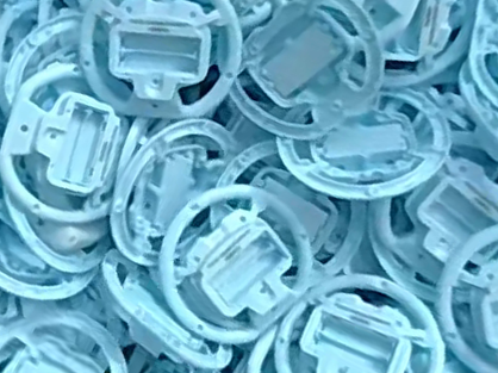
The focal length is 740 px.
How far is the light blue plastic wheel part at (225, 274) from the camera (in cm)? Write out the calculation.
Opposite edges: (234, 184), (234, 345)
Physical size ≈ 10.9 cm
Size in pixels = 345 − 184 = 161 px
Distance = focal length × physical size ÷ size in pixels = 740 × 10.9 ÷ 161 = 50.1 cm
